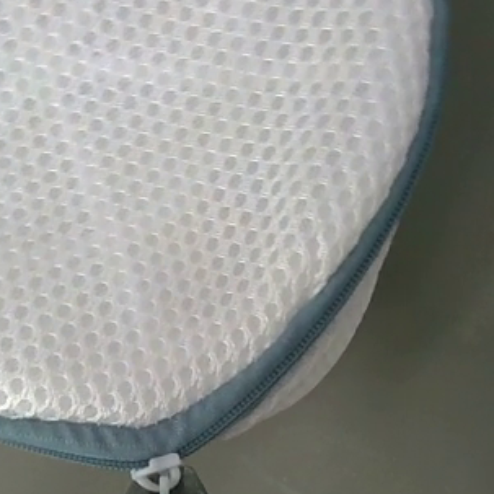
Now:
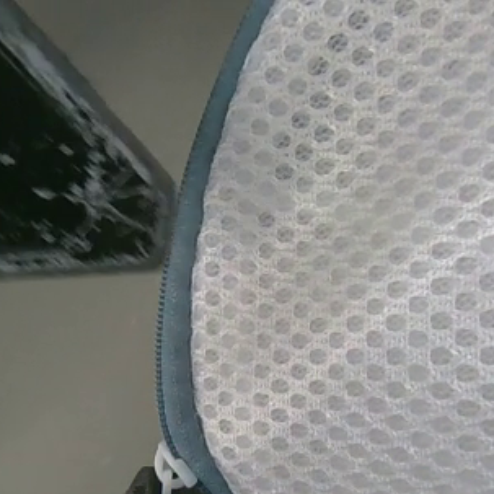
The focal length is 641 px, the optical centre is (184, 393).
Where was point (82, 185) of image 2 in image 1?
moved
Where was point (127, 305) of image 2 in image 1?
out of view
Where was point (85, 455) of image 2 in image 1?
out of view
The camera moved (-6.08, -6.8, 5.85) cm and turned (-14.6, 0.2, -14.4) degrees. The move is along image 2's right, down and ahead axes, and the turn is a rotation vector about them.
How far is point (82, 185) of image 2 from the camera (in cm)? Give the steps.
In image 1: it moved, so can't triangulate
Estimated depth ~ 8.0 cm
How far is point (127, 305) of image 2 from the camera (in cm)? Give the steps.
In image 1: out of view, so can't triangulate
Estimated depth ~ 25.7 cm
